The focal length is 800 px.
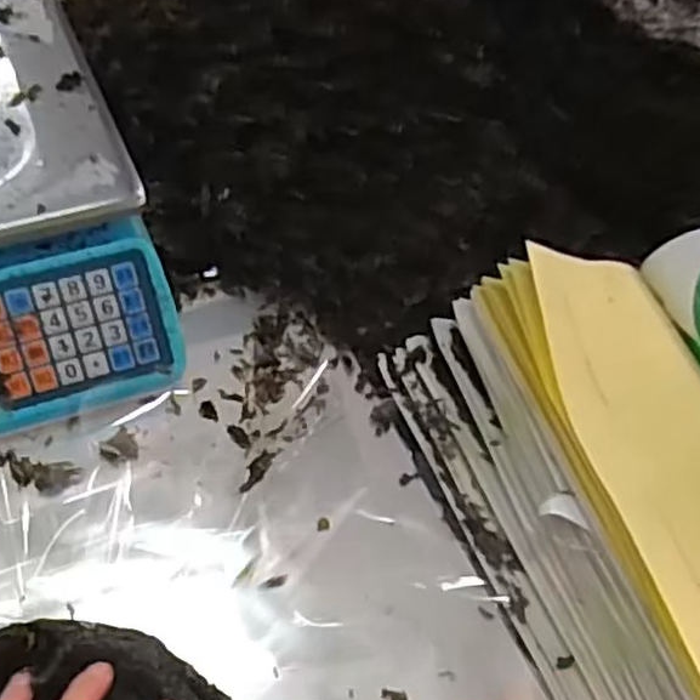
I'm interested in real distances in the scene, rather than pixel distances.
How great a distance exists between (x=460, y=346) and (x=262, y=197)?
0.659ft

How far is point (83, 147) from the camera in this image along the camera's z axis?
22.23 inches

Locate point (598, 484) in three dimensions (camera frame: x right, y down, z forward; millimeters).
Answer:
(150, 88, 507)

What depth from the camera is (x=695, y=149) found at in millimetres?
652

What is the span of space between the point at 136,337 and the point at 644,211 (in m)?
0.401

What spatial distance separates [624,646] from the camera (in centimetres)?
48.1

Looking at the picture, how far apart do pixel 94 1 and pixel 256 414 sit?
0.495 meters

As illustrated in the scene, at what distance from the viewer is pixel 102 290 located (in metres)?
0.544

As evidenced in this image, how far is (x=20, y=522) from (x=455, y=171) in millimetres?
435

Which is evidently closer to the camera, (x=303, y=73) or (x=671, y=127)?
(x=671, y=127)

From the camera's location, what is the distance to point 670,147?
2.118ft

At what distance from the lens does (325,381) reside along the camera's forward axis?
0.600 m

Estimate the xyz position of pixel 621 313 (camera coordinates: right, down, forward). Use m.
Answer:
(0.187, -0.016, 0.615)

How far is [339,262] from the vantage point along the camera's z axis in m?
0.641

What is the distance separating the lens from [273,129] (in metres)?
0.706

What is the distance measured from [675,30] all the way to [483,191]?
15.6cm

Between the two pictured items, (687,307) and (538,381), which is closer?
(538,381)

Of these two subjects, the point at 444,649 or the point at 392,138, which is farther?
the point at 392,138

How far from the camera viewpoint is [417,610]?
1.653ft

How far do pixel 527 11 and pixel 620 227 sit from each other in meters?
0.213

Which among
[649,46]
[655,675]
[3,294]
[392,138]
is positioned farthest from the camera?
[392,138]

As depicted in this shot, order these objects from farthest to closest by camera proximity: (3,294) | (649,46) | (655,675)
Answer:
(649,46) → (3,294) → (655,675)

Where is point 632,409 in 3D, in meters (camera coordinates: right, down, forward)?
(0.182, 0.047, 0.558)
